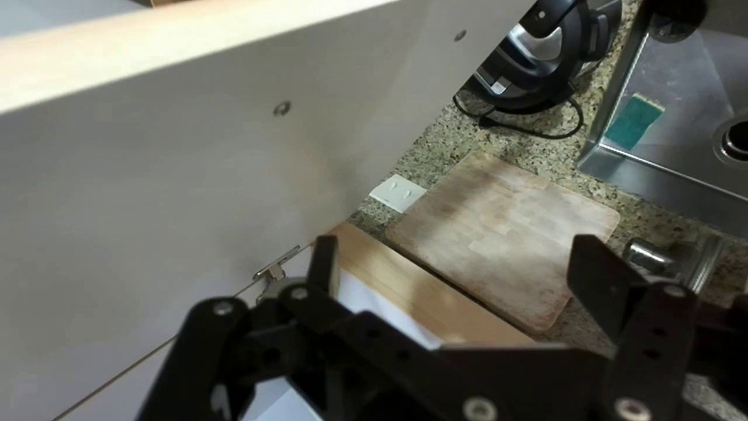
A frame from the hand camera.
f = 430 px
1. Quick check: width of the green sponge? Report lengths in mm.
72 millimetres
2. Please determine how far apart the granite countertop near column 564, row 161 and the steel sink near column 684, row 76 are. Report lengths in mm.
275 millimetres
